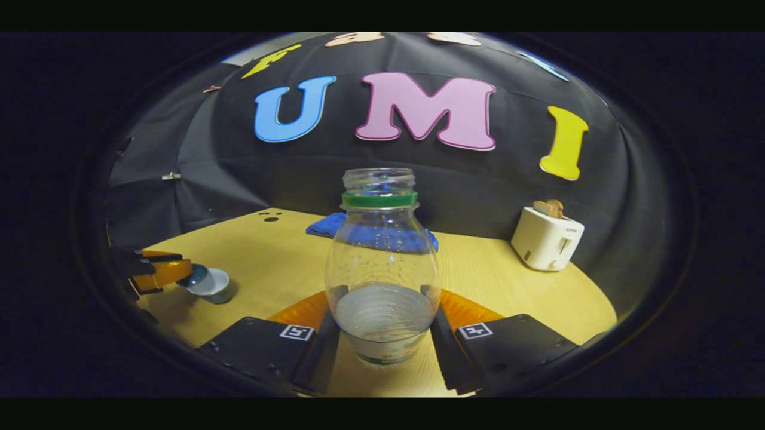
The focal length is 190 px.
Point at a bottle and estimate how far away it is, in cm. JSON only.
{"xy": [383, 291], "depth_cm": 9.0}
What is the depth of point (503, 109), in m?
0.379
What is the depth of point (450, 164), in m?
0.509
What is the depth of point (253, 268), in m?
0.346
